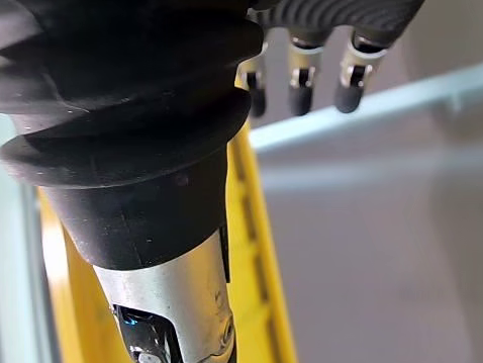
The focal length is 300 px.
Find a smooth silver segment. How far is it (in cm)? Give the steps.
Pixel: (301, 57)
Endpoints: (289, 65), (319, 68)
Apparent size = √((319 − 289)² + (68 − 65)²) = 30 px
Actual size ≈ 1.8 cm
Depth = focal length × actual size / apparent size = 300 × 1.8 / 30 = 18.0 cm
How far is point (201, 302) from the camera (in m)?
0.094
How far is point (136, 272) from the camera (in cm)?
8.2
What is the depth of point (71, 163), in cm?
6.1
